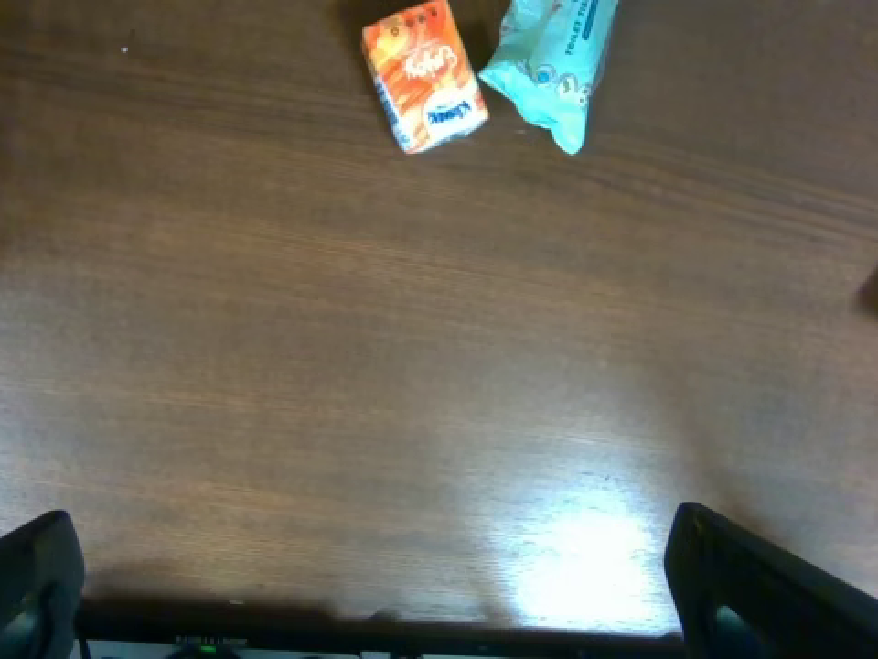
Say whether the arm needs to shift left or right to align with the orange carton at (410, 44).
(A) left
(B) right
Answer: B
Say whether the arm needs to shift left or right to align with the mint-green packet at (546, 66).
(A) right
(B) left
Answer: A
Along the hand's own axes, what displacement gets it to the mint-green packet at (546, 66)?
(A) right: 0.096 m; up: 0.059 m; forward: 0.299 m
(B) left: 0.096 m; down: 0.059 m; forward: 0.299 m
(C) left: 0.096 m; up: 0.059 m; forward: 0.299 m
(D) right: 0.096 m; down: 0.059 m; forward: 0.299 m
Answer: A
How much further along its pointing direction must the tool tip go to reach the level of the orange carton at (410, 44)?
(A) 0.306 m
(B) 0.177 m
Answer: A
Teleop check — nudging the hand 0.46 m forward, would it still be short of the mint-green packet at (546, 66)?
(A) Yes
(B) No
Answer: B
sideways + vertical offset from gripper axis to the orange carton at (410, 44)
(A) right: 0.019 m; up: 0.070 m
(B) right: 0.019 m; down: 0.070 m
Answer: A
